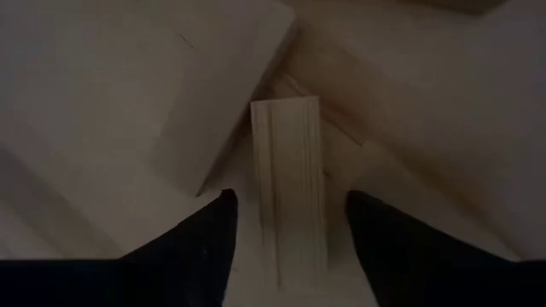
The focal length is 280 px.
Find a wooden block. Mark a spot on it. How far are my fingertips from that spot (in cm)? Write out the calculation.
Where the fingertips would meet: pixel (300, 204), depth ~ 11.0 cm
Wooden block: pixel (285, 118), depth ~ 9.6 cm
Ahead = object depth - fingertip depth = 9.6 - 11.0 = -1.4 cm
Right of the fingertips ~ -0.7 cm
Down from the fingertips ~ -3.2 cm
Distance = sqrt(ahead**2 + right**2 + down**2) = sqrt((-1.4)**2 + (-0.7)**2 + (-3.2)**2) = 3.6 cm
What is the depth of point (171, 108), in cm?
10.9
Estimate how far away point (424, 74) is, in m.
0.091
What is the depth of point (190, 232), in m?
0.068
